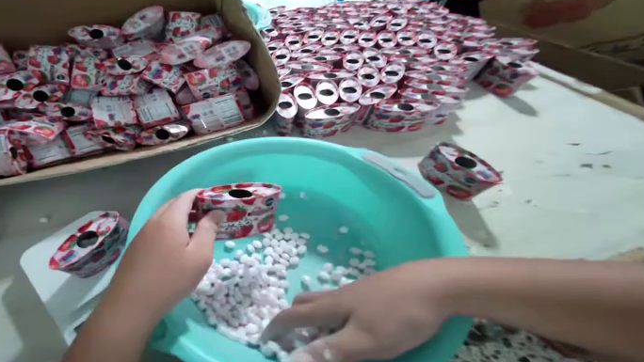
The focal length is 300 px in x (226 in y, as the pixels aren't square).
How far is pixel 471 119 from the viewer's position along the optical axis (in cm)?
62.6

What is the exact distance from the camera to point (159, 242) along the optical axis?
0.22 metres

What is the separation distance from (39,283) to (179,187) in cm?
22.2

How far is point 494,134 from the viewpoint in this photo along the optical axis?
610 millimetres

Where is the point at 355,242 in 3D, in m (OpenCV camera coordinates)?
(0.034, 0.100, 0.426)

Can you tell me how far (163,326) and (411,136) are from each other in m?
0.50

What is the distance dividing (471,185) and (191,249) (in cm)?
37.7

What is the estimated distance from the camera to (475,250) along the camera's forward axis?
46.3cm

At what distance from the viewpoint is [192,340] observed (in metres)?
0.25

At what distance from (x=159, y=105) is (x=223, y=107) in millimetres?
113

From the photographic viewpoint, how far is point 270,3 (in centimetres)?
84.2

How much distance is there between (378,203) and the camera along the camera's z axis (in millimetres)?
392

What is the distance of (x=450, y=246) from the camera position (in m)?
0.34

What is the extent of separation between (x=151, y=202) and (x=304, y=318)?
0.20m

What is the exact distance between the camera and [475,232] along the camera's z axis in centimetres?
47.7

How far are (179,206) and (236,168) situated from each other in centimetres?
14.9

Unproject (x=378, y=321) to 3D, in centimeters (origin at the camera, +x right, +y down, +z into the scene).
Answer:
(3.1, 12.4, 24.5)

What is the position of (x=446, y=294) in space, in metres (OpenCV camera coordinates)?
(0.071, 0.094, 0.248)
